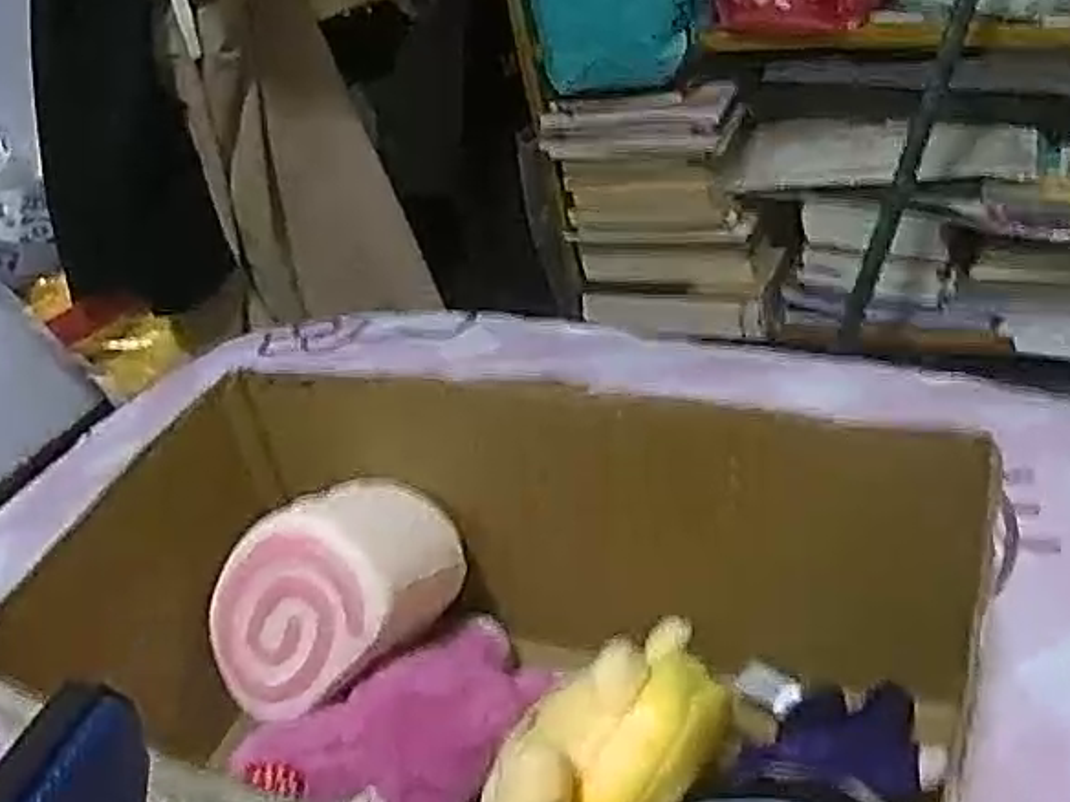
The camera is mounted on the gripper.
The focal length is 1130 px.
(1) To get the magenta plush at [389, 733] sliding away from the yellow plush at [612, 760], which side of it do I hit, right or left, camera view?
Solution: right
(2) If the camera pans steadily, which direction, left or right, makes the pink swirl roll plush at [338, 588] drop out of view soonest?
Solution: right
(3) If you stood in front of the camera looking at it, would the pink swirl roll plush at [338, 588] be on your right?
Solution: yes
